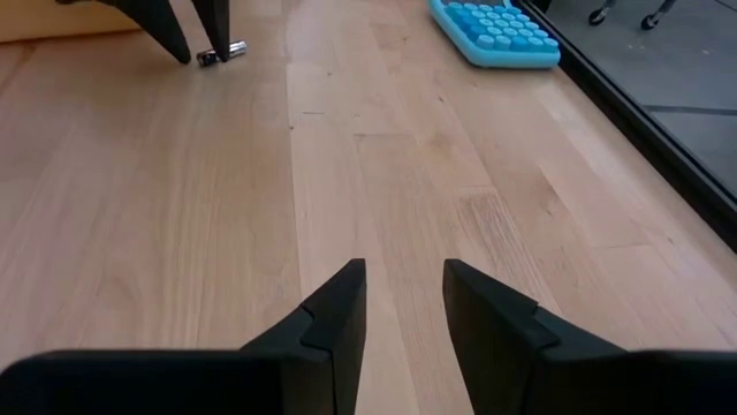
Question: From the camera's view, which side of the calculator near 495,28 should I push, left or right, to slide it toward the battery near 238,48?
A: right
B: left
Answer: A

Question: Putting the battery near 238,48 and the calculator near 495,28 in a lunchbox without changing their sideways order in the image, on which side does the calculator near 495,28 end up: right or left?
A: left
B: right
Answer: B

